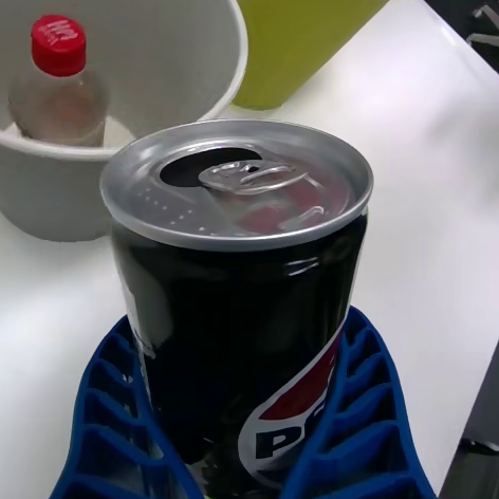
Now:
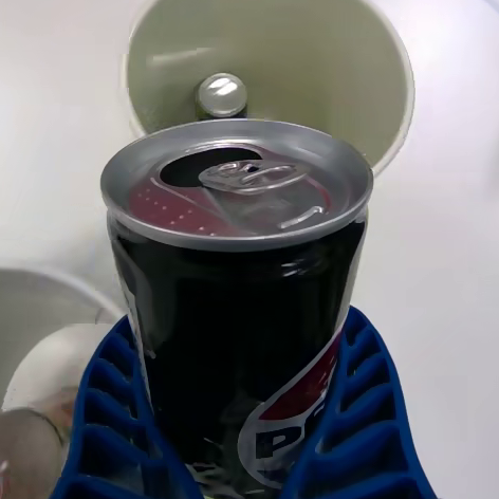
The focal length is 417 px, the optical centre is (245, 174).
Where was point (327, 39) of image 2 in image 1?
out of view
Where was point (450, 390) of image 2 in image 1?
[375, 263]
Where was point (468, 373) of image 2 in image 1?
[390, 256]
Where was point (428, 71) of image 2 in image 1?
[395, 54]
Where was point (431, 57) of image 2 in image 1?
[399, 47]
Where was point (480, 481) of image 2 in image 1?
[385, 331]
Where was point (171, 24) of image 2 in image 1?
out of view
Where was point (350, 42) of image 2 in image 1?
out of view
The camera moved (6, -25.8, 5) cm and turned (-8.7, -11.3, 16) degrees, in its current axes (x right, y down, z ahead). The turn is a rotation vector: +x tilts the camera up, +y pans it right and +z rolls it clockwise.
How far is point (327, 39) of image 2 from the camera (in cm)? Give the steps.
Match in image 1: out of view, so can't triangulate
Depth ≈ 36.8 cm
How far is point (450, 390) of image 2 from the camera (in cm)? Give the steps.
Match in image 1: (375, 263)
Lens distortion: small
Without the rotation = (375, 263) rotated by (8.7, 11.3, -16) degrees = (482, 150)
Shift in y = 150 − 390 = -240 px
Pixels from centre = 150 − 174 = -24 px
Depth = (focal length × move down − pixels from centre × move ahead) / shift = (417 × (-25.8) − (-24) × 5) / (-240) = (-10758.6 − (-120)) / (-240) = -10638.6 / (-240) = 44.3 cm
